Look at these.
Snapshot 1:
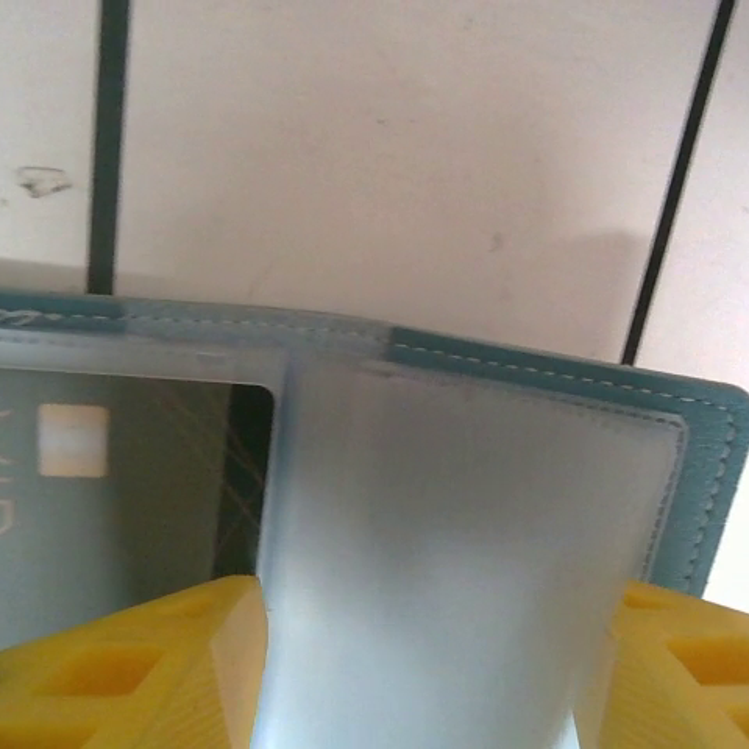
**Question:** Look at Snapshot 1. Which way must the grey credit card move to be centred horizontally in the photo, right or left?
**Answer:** right

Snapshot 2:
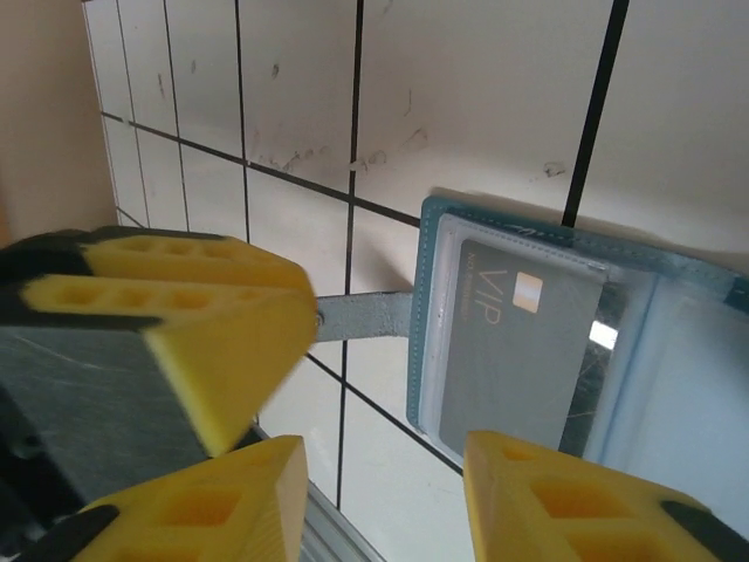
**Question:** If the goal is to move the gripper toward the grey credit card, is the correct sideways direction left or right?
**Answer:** right

